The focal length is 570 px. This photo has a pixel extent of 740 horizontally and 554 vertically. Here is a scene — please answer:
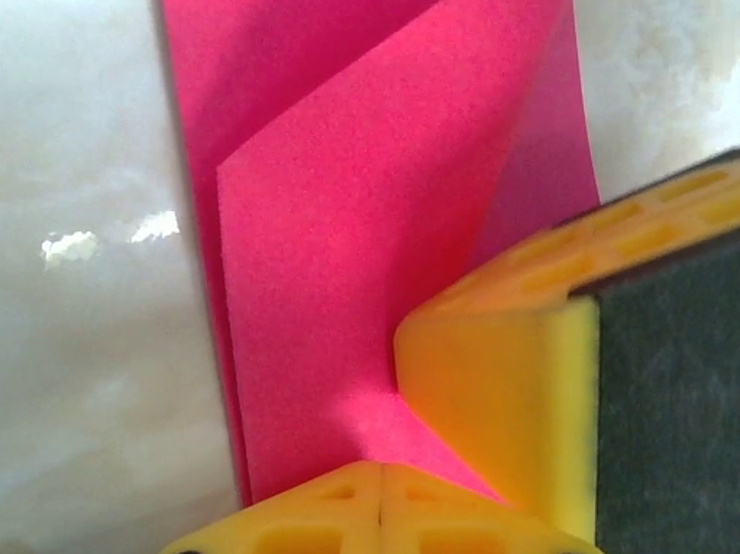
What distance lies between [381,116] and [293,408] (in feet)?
0.155

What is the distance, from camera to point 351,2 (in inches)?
3.41

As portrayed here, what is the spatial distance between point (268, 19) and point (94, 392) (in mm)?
54

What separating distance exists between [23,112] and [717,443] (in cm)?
8.2

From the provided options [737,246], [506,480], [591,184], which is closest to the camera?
[737,246]

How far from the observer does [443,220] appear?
0.329 ft

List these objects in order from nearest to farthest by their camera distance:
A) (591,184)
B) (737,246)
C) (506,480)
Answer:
(737,246) < (506,480) < (591,184)

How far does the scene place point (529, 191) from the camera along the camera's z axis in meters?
0.116

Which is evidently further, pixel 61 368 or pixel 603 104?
pixel 603 104

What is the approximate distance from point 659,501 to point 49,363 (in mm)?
70

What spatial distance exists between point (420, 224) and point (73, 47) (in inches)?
2.20

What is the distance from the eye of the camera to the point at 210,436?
0.078 meters

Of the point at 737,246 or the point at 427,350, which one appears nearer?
the point at 737,246

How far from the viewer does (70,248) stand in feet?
0.217

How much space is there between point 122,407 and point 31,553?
0.019 metres

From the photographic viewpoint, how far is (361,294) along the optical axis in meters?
0.090

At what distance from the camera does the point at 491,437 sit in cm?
7.7

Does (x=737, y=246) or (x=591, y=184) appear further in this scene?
(x=591, y=184)

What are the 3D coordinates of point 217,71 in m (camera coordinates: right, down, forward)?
(-0.020, -0.027, 0.075)

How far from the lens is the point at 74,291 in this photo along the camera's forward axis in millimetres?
67

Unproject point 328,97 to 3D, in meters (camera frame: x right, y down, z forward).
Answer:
(-0.006, -0.026, 0.084)

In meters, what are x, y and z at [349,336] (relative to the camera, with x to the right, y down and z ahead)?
(-0.003, 0.009, 0.090)

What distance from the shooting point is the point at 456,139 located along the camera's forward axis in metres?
0.101
